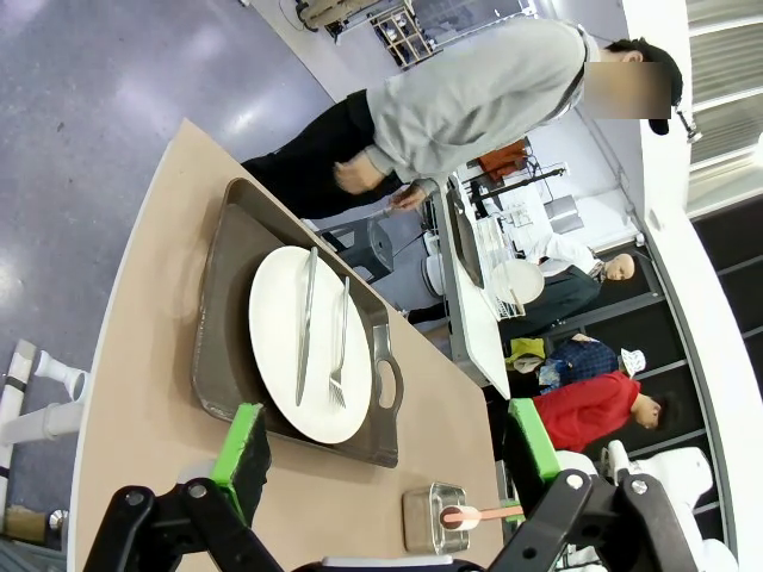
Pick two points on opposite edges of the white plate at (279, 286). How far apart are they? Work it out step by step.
Real span ≈ 25.0 cm
Opposite edges: (283, 248), (336, 442)
Span in the image = √((336 − 283)² + (442 − 248)²) = 201 px
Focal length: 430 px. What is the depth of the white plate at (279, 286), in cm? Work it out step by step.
Distance from the camera = focal length × real span / span in the image = 430 × 25.0 / 201 = 53.5 cm
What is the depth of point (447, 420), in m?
0.949
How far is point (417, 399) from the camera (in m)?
0.830
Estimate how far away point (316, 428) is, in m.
0.488
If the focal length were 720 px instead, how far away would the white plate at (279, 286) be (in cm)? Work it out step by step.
Distance from the camera = focal length × real span / span in the image = 720 × 25.0 / 201 = 89.6 cm
